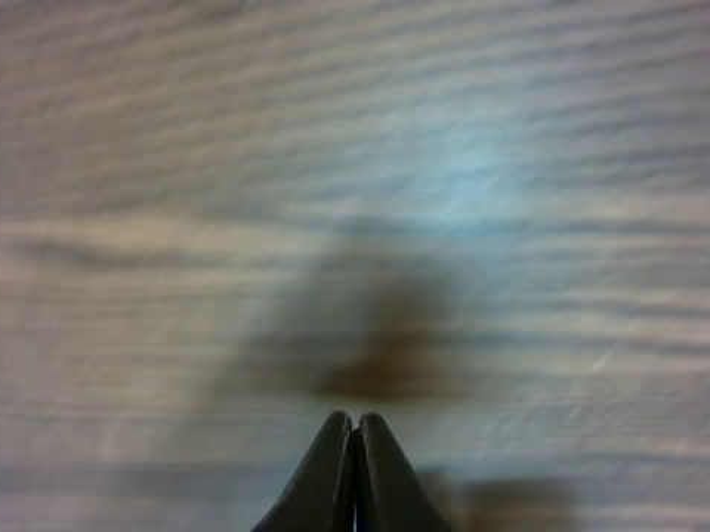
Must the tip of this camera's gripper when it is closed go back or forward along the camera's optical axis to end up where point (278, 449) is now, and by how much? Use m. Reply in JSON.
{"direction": "forward", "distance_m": 0.039}

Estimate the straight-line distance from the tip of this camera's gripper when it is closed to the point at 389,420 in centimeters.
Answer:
3.9

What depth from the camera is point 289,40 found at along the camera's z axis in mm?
140

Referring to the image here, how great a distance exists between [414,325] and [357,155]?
5.0cm

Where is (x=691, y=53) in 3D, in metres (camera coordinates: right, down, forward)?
(0.092, -0.058, 0.130)

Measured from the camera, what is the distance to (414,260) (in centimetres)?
13.3

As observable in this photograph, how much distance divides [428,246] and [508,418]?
5.1 centimetres

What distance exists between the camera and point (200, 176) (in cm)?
14.0

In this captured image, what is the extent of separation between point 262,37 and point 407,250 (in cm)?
7.6

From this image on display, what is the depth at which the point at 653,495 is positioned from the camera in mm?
125

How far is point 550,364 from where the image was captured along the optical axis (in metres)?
0.129

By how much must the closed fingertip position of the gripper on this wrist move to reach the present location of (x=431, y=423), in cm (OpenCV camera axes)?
(2.2, 0.8, 3.6)

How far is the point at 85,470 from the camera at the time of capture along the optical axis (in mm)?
138

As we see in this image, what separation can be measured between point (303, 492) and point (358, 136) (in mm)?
100

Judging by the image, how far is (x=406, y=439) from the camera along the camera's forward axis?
13.1cm

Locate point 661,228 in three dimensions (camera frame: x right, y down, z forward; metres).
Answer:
(0.082, -0.010, 0.129)

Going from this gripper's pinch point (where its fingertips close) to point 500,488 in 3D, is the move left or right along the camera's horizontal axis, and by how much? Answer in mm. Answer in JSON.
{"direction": "right", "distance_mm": 40}

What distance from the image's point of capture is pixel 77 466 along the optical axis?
139 mm

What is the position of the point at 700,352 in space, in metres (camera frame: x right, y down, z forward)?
(0.091, 0.023, 0.126)

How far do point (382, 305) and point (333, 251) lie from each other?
0.80 inches

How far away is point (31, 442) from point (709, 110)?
0.214m

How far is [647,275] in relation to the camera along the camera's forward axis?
0.128 metres
